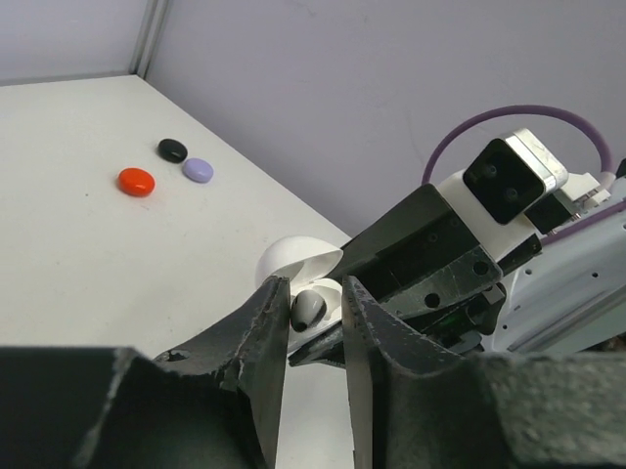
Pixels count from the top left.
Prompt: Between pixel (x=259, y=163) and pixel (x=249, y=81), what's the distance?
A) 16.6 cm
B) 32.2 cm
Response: A)

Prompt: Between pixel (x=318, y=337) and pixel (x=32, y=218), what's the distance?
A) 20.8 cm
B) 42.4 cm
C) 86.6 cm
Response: B)

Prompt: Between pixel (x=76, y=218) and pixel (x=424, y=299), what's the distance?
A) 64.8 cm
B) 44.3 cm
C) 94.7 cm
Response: B)

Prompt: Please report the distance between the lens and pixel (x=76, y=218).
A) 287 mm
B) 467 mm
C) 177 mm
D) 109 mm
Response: B)

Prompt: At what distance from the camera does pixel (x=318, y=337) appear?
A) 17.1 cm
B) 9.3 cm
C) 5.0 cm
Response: A)

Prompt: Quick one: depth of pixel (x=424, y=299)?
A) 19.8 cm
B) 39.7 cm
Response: A)

